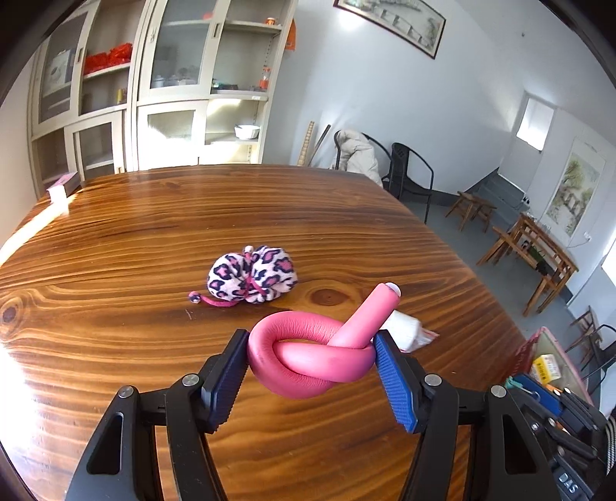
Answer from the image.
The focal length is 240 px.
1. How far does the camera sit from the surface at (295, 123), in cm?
159.8 cm
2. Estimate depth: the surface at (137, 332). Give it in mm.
177 mm
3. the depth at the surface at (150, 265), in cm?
24.1 cm
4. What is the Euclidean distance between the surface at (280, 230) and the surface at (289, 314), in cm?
24.4 cm
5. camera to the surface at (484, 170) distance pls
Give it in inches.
116.1 in
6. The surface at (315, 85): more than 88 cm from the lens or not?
yes
